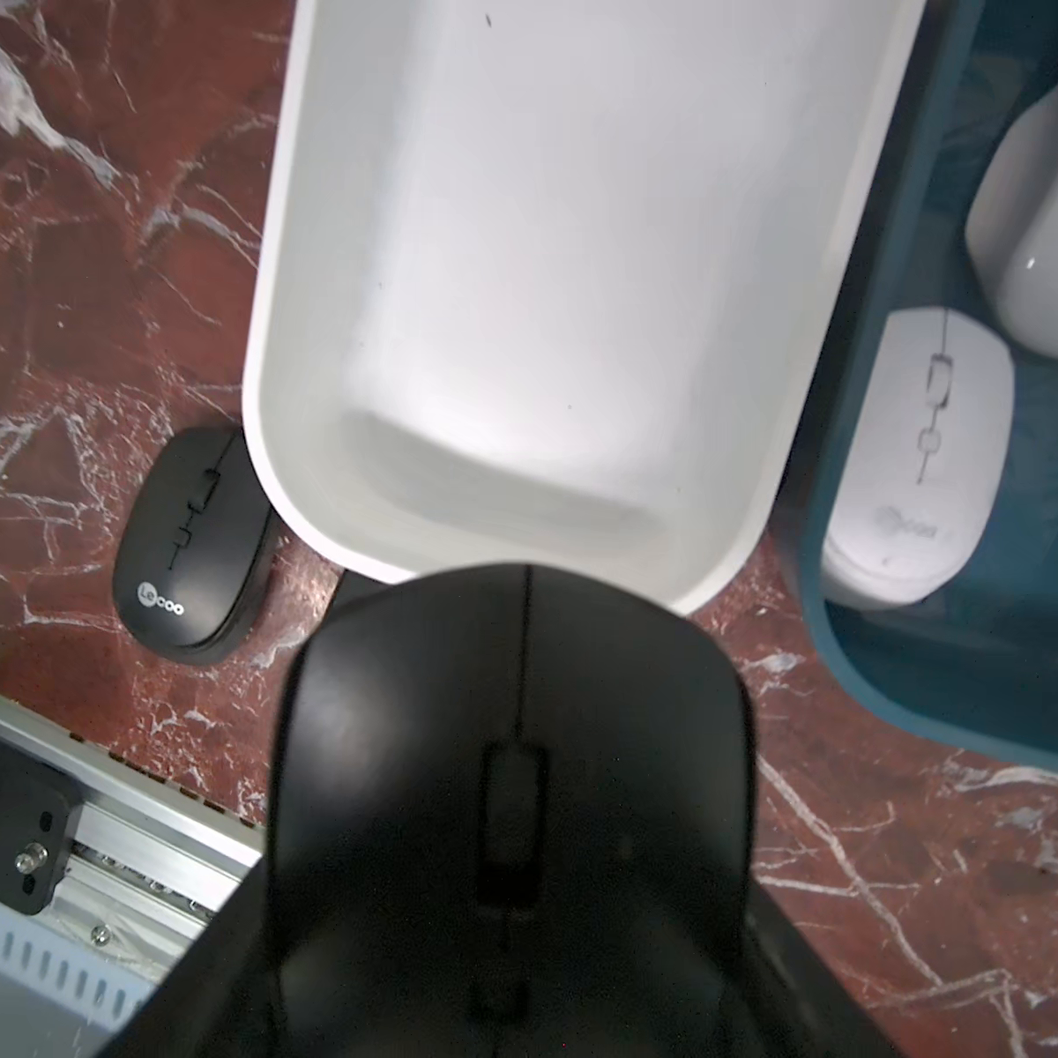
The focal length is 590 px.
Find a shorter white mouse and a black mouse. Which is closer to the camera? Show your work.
Shorter white mouse: pixel (926, 457), depth ≈ 19.4 cm
Black mouse: pixel (191, 567), depth ≈ 23.8 cm
Comparison: 19.4 < 23.8
Answer: shorter white mouse
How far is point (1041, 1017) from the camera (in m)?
0.247
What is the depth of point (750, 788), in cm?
6.8
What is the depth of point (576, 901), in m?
0.066
